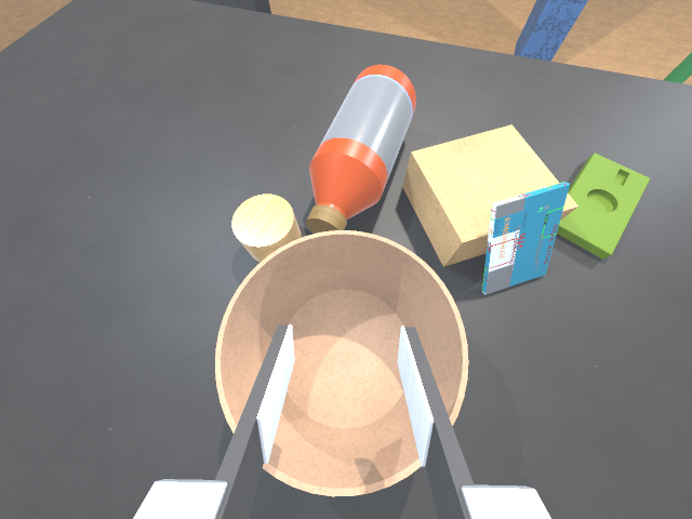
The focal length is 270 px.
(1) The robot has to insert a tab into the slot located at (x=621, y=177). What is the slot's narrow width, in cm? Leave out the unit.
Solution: 0.9
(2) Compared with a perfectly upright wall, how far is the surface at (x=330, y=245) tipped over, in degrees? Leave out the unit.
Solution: 3
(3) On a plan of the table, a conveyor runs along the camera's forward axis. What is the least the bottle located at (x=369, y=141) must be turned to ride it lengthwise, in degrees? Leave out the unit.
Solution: 24
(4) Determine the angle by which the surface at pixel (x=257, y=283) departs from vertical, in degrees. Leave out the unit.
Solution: 3
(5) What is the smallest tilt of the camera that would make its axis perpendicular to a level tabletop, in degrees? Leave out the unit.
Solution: 24
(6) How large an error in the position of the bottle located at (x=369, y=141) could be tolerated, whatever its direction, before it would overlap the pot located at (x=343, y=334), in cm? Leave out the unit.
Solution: 2.3
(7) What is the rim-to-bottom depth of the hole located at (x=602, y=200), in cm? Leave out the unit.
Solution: 0.5
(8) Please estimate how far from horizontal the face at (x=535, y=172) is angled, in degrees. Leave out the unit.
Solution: 0
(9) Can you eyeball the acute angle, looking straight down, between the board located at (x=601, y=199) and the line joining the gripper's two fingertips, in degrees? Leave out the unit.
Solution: 51
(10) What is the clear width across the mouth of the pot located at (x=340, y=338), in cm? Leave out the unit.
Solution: 12.2
